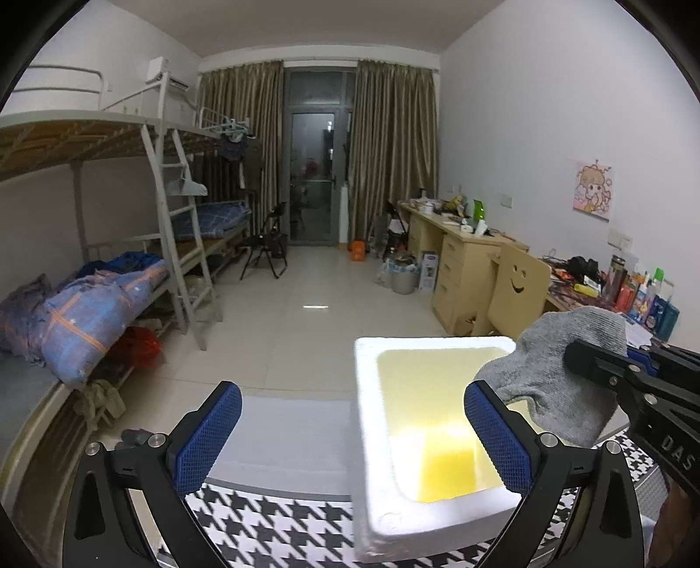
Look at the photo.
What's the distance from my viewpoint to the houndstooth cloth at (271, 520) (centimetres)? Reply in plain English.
The houndstooth cloth at (271, 520) sits 20.9 cm from the camera.
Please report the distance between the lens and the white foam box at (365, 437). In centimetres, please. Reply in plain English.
In camera coordinates, the white foam box at (365, 437) has a depth of 15.5 cm.
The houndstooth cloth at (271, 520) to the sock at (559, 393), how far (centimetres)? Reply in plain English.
The sock at (559, 393) lies at a distance from the houndstooth cloth at (271, 520) of about 28.7 cm.
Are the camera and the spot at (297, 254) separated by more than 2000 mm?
yes
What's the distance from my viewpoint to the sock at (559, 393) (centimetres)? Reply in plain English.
The estimated depth of the sock at (559, 393) from the camera is 11.2 cm.
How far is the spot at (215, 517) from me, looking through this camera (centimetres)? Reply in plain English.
The z-distance from the camera to the spot at (215, 517) is 19.6 cm.
